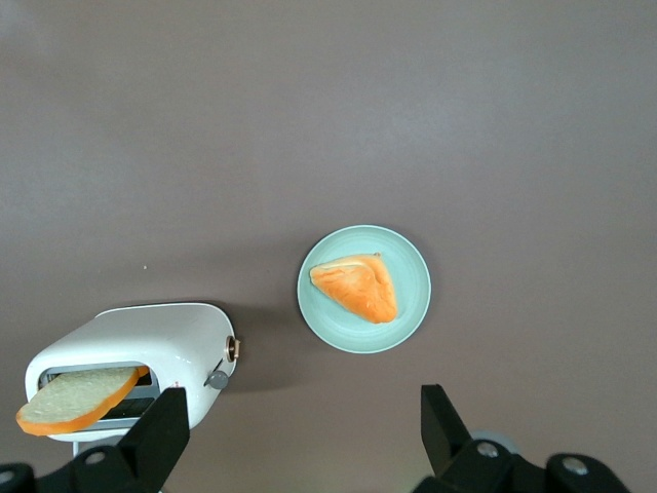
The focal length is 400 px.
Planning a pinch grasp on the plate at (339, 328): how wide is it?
about 0.201 m

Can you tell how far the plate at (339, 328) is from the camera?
about 0.625 m

